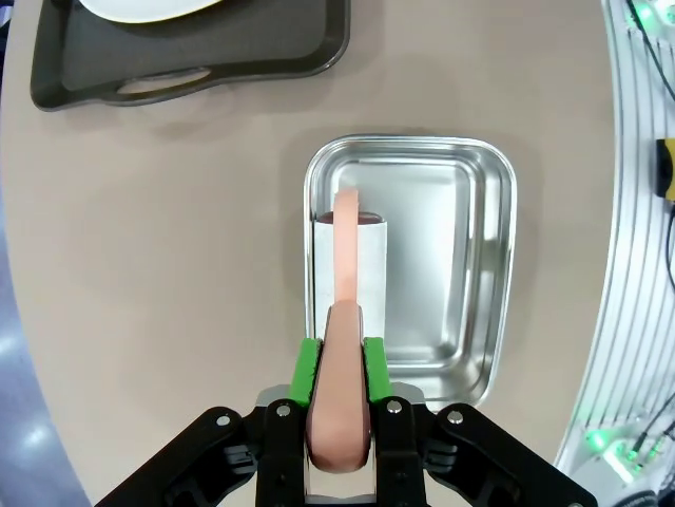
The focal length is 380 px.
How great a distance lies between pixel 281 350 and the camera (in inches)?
12.04

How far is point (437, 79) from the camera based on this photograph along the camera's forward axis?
0.819ft

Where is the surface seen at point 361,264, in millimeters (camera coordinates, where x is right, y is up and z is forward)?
(15, -3, 236)

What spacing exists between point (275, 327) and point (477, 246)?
0.168 m

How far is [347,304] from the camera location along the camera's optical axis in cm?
17.2

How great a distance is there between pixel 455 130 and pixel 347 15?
111 mm

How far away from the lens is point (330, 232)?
0.725ft

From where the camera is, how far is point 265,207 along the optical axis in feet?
0.919

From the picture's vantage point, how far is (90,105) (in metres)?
0.269

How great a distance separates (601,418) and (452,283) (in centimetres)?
44.2

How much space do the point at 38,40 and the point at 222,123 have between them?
0.707 ft

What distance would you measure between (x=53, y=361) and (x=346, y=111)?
39.7cm

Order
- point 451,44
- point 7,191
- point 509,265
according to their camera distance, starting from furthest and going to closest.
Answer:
1. point 7,191
2. point 451,44
3. point 509,265

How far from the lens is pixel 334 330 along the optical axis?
14.9 centimetres

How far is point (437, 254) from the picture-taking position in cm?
27.9

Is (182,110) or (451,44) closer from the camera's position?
(451,44)

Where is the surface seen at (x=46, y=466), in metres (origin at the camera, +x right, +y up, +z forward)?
(-1.761, -1.256, 1.590)

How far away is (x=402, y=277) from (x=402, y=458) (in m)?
0.207

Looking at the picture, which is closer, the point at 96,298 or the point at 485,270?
the point at 485,270

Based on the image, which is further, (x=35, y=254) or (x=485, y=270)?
(x=35, y=254)

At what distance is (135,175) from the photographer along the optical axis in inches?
11.06

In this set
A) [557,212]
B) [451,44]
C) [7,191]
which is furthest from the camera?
[7,191]

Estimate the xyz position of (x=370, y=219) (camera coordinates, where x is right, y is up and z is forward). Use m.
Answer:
(0.021, 0.025, 0.238)
